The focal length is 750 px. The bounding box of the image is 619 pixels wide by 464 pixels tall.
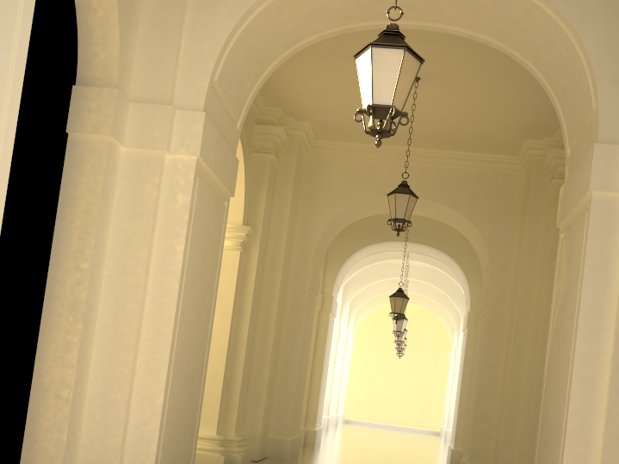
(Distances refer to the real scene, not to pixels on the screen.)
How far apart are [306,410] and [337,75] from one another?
9808mm

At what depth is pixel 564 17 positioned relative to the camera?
716 cm

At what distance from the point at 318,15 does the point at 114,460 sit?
16.5 feet

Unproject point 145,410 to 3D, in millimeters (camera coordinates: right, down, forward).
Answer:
(-1525, 1641, 6817)

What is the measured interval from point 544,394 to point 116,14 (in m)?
5.46

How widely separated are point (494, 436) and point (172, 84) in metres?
10.1

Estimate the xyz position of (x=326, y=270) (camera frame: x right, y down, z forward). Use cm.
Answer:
(46, 104, 2012)

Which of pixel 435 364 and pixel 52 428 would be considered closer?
pixel 52 428

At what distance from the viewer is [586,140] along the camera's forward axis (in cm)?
731

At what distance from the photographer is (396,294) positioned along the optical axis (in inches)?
708

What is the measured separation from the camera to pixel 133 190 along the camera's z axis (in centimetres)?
718

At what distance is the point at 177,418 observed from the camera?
730 centimetres

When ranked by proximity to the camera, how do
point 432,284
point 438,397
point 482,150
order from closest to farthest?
point 482,150, point 432,284, point 438,397

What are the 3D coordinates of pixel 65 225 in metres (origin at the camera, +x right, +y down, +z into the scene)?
(-2.20, -0.06, 6.87)

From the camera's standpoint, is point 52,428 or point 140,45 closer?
point 52,428

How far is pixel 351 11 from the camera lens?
8430 millimetres

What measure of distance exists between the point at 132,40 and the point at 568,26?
13.1ft

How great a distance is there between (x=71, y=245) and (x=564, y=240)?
482cm

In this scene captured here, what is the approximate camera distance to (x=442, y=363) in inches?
1605

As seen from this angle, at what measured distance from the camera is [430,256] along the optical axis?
2105 centimetres

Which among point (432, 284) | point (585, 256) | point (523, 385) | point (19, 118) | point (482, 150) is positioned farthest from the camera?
point (432, 284)

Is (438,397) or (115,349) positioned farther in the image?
(438,397)

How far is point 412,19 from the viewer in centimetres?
858
